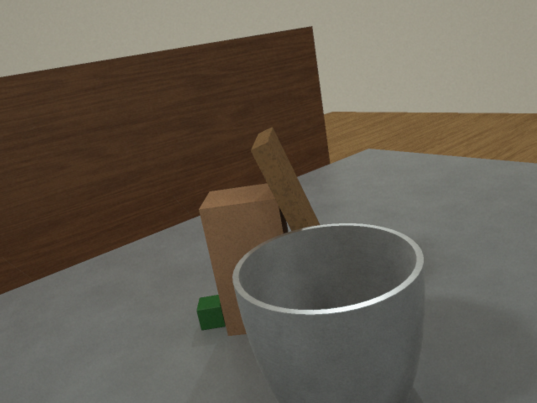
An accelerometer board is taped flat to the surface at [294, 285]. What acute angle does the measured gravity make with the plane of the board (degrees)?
6°
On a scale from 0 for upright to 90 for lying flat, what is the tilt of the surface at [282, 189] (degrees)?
0°
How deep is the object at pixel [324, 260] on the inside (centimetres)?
11 centimetres
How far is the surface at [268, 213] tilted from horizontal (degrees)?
90°
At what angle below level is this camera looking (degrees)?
19°
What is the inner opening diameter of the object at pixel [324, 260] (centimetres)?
12 centimetres
